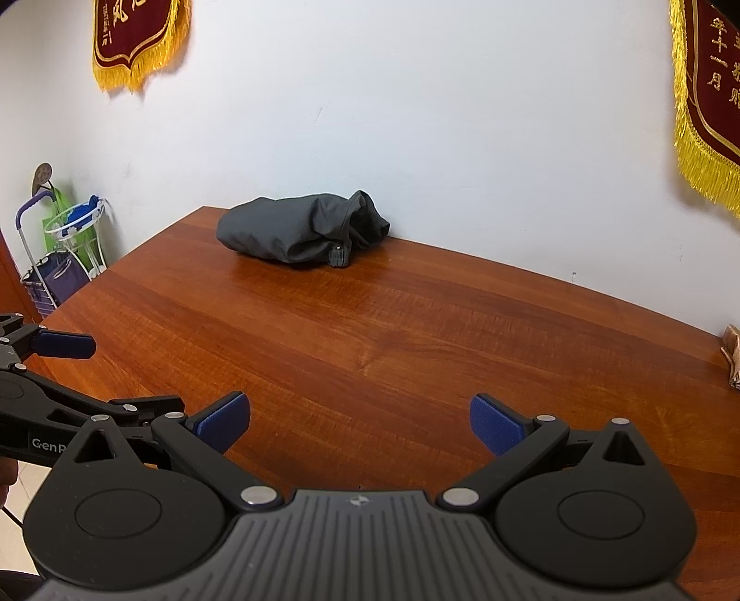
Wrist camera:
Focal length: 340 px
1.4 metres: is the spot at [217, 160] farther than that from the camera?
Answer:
No.
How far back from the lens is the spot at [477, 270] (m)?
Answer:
0.637 metres.
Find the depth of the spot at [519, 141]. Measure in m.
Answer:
0.507 metres.
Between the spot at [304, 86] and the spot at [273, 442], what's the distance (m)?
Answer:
0.670 metres.
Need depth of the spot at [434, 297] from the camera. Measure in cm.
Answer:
58.1 centimetres.
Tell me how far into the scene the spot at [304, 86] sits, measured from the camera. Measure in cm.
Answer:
61.5 centimetres.
